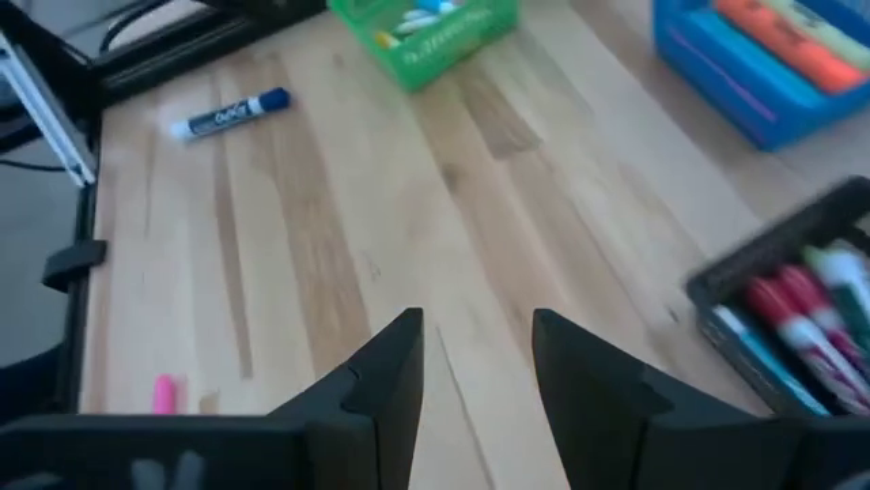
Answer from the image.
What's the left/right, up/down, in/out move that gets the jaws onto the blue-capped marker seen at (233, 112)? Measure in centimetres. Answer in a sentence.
That's 20.6cm to the left, 2.8cm up and 34.2cm forward.
